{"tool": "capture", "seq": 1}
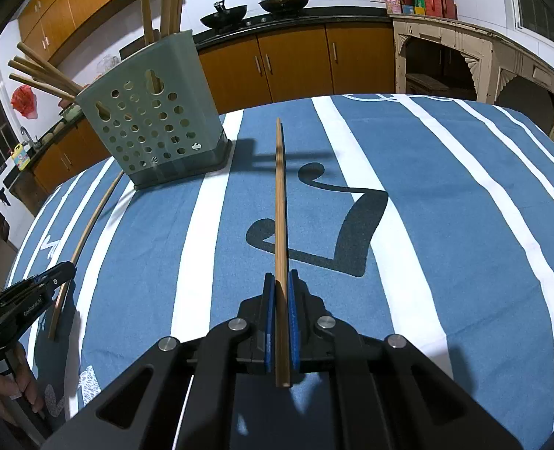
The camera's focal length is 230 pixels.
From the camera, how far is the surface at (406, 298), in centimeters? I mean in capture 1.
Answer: Around 10.9 cm.
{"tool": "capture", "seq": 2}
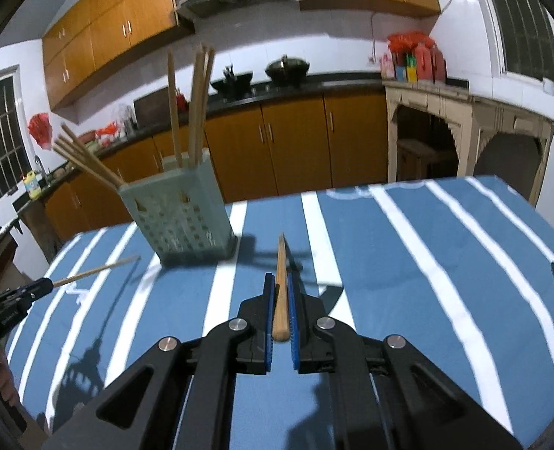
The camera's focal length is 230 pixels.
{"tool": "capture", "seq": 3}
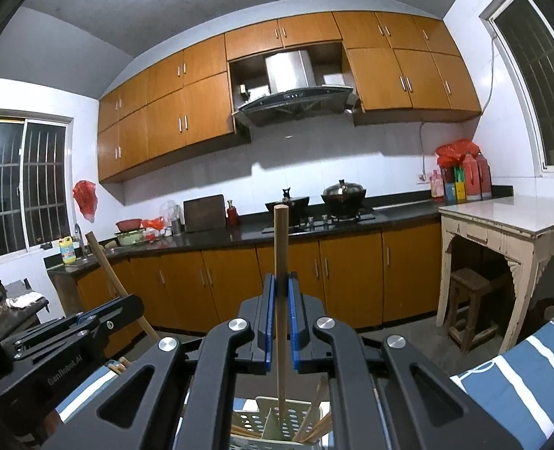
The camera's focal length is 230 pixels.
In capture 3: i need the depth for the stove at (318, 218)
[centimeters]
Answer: Roughly 151.6 cm.
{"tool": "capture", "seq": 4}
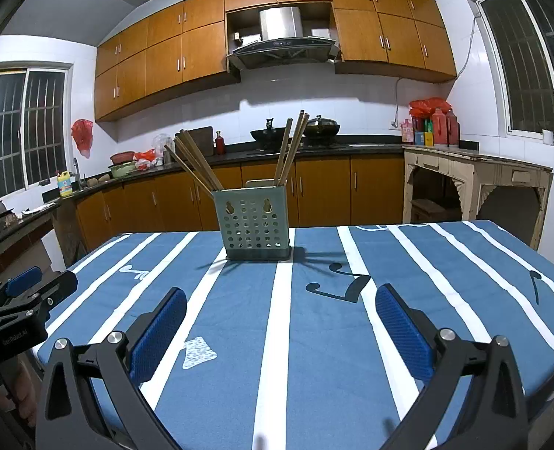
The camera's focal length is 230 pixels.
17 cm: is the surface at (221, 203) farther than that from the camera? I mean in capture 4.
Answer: Yes.
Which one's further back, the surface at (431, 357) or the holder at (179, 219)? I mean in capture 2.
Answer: The holder at (179, 219) is further away.
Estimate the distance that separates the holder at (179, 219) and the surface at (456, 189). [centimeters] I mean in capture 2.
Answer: That's roughly 51.0 cm.
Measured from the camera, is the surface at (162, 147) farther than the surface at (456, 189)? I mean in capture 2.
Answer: Yes.
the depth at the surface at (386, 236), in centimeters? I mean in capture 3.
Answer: Close to 122.6 cm.
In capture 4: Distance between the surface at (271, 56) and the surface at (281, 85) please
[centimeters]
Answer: ~33.1 cm
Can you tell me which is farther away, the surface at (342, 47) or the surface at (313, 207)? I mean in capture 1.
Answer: It would be the surface at (342, 47).
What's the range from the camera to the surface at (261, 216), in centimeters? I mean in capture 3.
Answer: The surface at (261, 216) sits about 191.2 cm away.
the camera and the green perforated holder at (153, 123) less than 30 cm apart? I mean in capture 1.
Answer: Yes.
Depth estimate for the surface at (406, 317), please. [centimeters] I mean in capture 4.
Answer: Roughly 7.7 cm.
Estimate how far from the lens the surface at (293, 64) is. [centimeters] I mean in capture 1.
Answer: Roughly 105.4 cm from the viewpoint.
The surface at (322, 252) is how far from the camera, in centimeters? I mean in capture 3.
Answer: Approximately 131.0 cm.
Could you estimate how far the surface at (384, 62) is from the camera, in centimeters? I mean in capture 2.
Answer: Around 136.3 cm.
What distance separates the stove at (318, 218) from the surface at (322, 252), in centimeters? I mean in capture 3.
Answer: It's about 29.0 cm.
